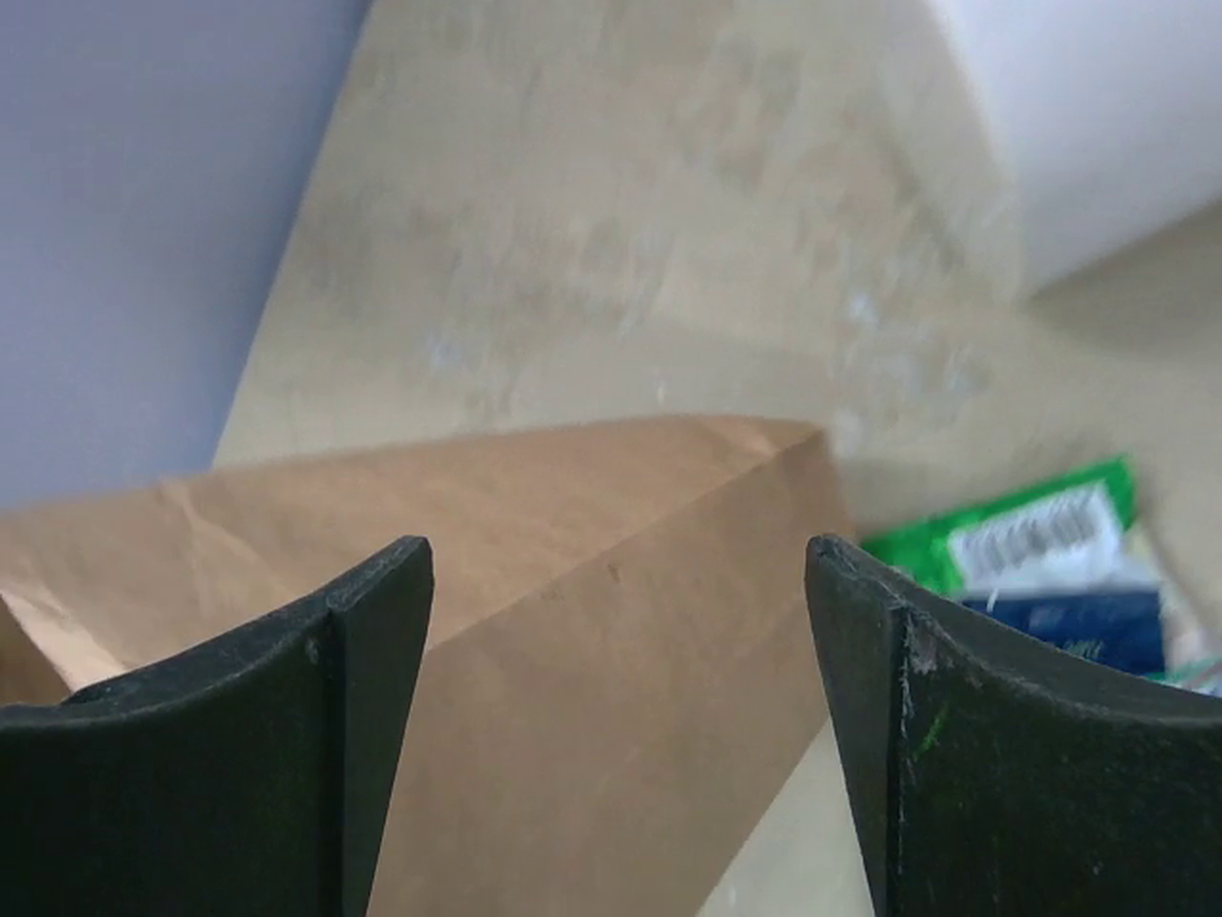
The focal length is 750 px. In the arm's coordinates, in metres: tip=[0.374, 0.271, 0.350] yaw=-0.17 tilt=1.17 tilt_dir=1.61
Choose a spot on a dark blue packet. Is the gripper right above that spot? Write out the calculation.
Dark blue packet: at (1110, 629)
Spot straight below the gripper: (867, 608)
Offset right in the image ~ 0.116 m
Offset up in the image ~ -0.015 m
Image right, in the arm's axes = (cos(yaw), sin(yaw)) = (cos(-0.17), sin(-0.17)) = (0.986, -0.169)
Image up, in the arm's axes = (-sin(yaw), cos(yaw)) = (0.169, 0.986)
Move = offset right * image right + offset up * image up = 0.116 * (0.986, -0.169) + (-0.015) * (0.169, 0.986) = (0.112, -0.034) m
New position = tip + move = (0.374, 0.271) + (0.112, -0.034) = (0.486, 0.237) m
Length of the move = sqrt(0.112**2 + (-0.034)**2) = 0.117 m
Lined up (within 0.02 m)? 0.117 >= 0.02, so no
